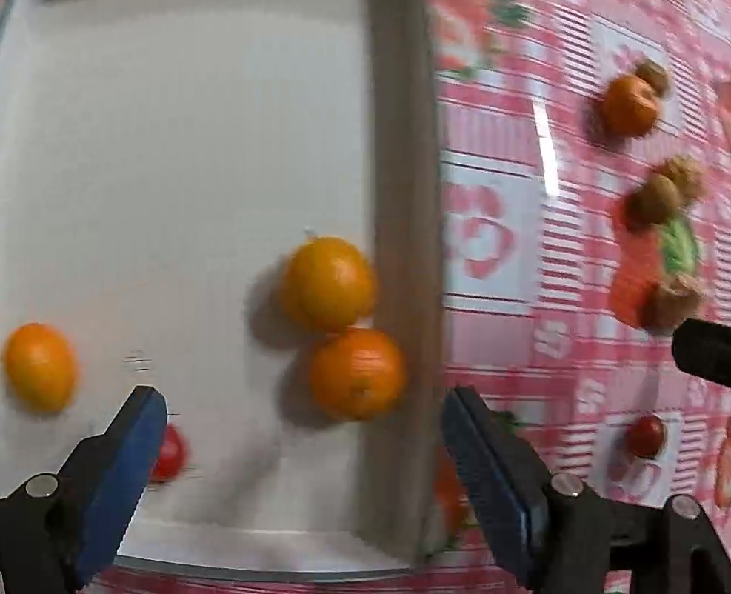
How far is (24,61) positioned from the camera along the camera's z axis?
16.7 cm

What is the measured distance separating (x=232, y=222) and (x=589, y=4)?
0.886 ft

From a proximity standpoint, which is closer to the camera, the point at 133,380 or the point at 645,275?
the point at 133,380

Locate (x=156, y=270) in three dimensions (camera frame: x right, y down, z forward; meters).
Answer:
(-0.090, -0.011, 0.182)

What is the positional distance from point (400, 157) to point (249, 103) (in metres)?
0.074

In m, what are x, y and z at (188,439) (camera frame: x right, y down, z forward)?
(-0.076, 0.064, 0.182)

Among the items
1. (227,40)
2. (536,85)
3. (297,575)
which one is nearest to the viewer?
(297,575)

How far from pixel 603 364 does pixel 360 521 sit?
147mm

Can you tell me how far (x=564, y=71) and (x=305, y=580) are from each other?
0.947ft

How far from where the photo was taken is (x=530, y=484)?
0.078m

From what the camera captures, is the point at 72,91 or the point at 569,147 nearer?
the point at 72,91

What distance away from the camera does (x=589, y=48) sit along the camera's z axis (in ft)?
0.751

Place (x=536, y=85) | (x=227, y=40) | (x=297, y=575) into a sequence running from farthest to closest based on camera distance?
(x=536, y=85)
(x=227, y=40)
(x=297, y=575)

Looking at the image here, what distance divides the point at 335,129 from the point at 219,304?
9.4cm

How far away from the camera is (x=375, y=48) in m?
0.202

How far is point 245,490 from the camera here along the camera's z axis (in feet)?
0.610

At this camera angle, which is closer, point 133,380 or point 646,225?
point 133,380

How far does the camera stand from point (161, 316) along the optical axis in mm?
182

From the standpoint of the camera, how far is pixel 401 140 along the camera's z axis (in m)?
0.202

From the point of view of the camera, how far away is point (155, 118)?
183mm

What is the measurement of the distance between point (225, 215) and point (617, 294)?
0.204 metres

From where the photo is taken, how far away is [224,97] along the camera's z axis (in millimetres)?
189

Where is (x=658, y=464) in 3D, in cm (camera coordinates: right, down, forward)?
(18.4, 10.4, 22.6)
